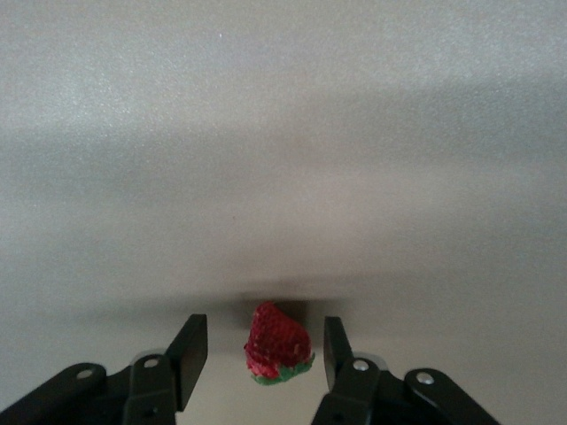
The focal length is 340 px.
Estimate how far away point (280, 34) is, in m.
0.14
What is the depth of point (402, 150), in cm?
14.4
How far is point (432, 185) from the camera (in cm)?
14.8
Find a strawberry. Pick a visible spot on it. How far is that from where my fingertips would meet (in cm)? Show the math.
Where the fingertips would meet: pixel (264, 346), depth: about 16.4 cm
Strawberry: pixel (278, 345), depth: about 15.1 cm
Ahead = object depth - fingertip depth = 15.1 - 16.4 = -1.3 cm
Right of the fingertips: about 0.7 cm
Down from the fingertips: about -0.5 cm
Straight-line distance = sqrt(ahead^2 + right^2 + down^2) = sqrt((-1.3)^2 + 0.7^2 + (-0.5)^2) = 1.6 cm
